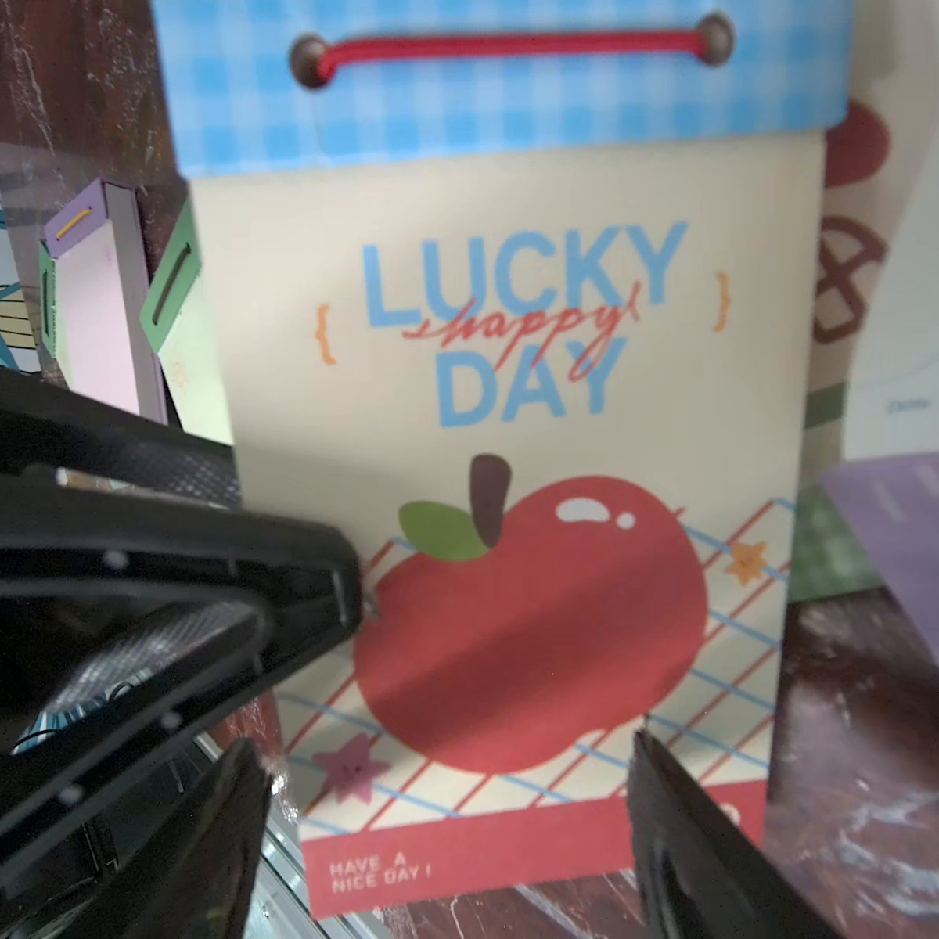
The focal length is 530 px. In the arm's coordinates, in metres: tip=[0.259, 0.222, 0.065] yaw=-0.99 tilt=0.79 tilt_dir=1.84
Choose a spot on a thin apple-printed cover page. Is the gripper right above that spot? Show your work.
Thin apple-printed cover page: pixel (518, 324)
Spot straight below the gripper: (449, 757)
Gap right in the image ~ 0.008 m
Gap up in the image ~ 0.072 m
Image right, in the arm's axes = (cos(yaw), sin(yaw)) = (cos(-0.99), sin(-0.99)) = (0.549, -0.836)
Image up, in the arm's axes = (-sin(yaw), cos(yaw)) = (0.836, 0.549)
Move = gap right * image right + gap up * image up = 0.008 * (0.549, -0.836) + 0.072 * (0.836, 0.549) = (0.065, 0.033) m
Goal = tip + move = (0.259, 0.222) + (0.065, 0.033) = (0.324, 0.255) m
Distance to move = sqrt(0.065**2 + 0.033**2) = 0.073 m
Lined up (within 0.02 m)? 0.073 >= 0.02, so no
